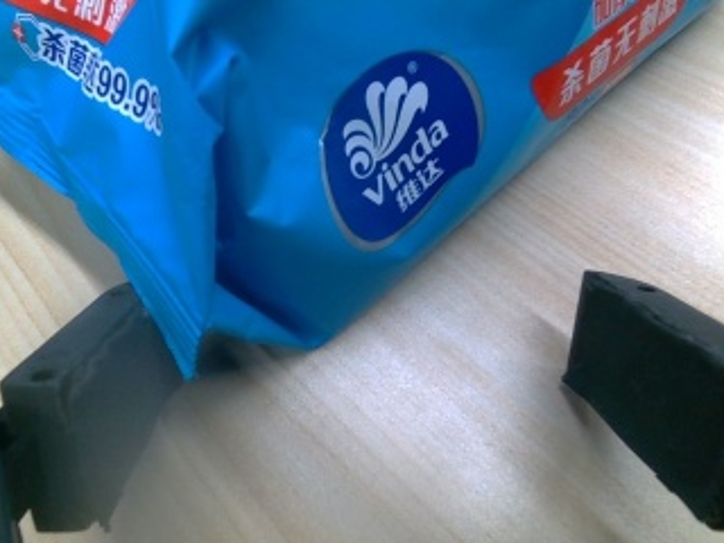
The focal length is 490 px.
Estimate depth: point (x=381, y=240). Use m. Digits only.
0.095

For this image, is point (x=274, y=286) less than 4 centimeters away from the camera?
no

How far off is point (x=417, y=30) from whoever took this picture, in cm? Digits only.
8.2

